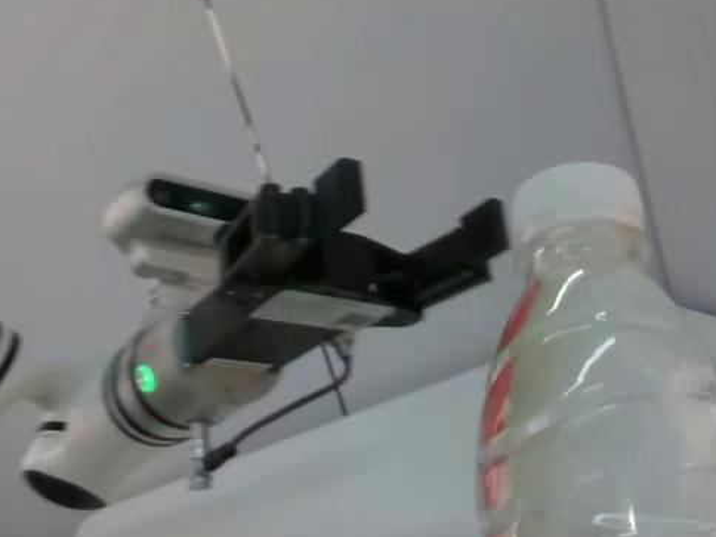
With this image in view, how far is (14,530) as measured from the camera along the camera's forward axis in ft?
2.677

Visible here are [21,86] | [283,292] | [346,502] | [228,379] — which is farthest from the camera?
[21,86]

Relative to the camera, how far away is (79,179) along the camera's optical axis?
798mm

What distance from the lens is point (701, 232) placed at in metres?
0.829

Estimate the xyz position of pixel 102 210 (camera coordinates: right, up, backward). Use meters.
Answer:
(-0.223, 0.051, -0.806)

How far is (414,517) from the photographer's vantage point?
617 mm

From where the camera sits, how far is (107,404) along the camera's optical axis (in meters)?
0.473

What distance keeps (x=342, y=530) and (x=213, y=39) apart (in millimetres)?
439

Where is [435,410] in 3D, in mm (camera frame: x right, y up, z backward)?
(70, -128, -800)

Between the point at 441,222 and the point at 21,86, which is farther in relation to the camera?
the point at 441,222

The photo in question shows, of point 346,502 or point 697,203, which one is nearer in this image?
point 346,502

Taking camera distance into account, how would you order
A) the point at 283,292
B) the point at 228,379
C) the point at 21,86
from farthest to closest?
the point at 21,86, the point at 228,379, the point at 283,292

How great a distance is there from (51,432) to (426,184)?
46.8 centimetres

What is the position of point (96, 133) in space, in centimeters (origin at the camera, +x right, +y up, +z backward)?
(-22.4, 11.6, -79.5)

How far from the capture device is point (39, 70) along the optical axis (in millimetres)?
777

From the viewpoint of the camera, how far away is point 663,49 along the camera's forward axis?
79.3 centimetres

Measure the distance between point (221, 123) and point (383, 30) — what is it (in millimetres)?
173

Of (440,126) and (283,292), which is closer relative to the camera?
(283,292)

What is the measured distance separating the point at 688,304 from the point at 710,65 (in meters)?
0.264

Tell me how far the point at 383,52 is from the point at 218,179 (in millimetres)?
194

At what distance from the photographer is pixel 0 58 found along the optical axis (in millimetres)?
770

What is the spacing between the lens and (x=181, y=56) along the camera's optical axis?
799 millimetres

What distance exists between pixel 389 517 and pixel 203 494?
208mm
